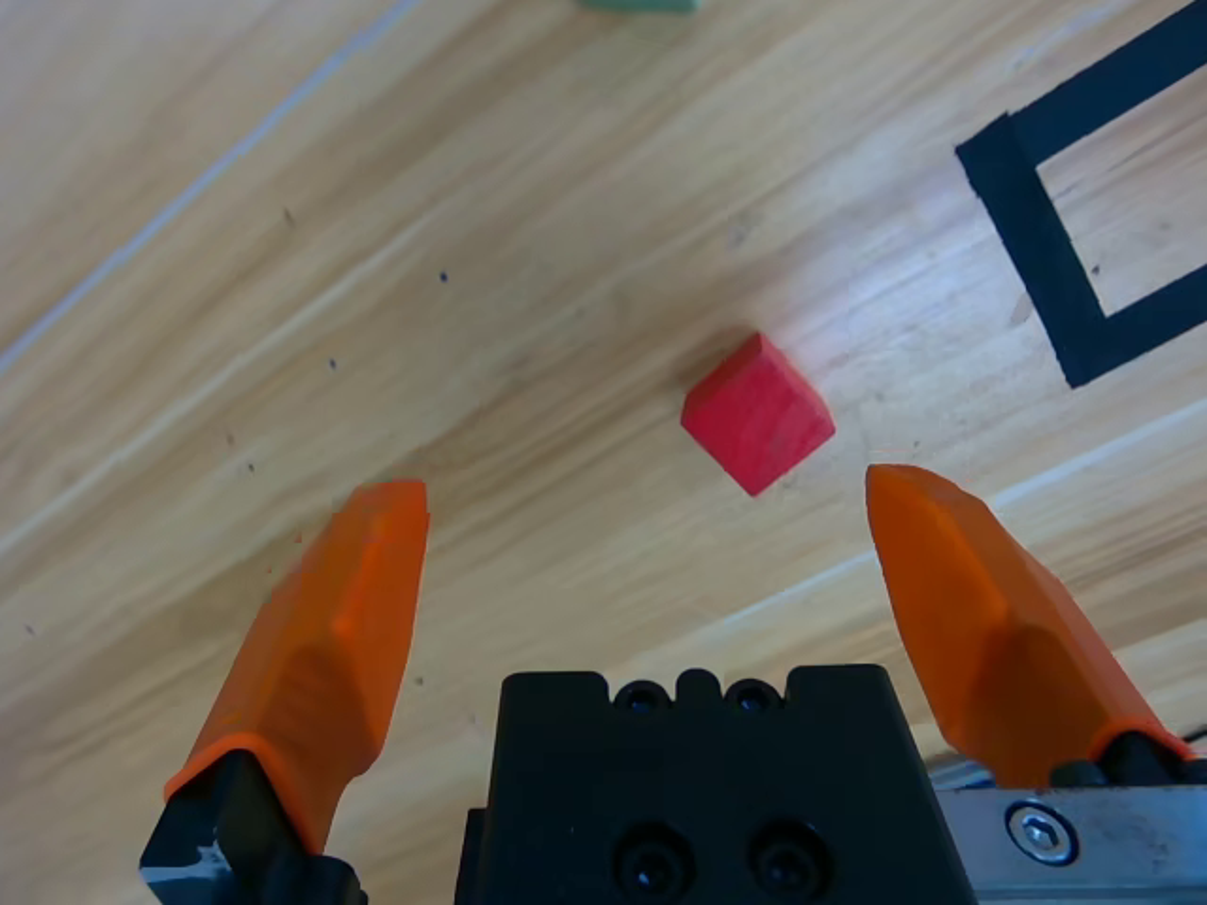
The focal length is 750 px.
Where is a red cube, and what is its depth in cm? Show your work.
Location: (751, 413)
Edges: (714, 455), (801, 377)
Size in the image = √((801 − 714)² + (455 − 377)²) = 117 px
Physical size ≈ 4.2 cm
Depth = focal length × physical size / size in the image = 750 × 4.2 / 117 = 26.9 cm
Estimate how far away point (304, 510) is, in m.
0.359
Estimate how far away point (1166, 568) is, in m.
0.302
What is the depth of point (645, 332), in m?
0.303
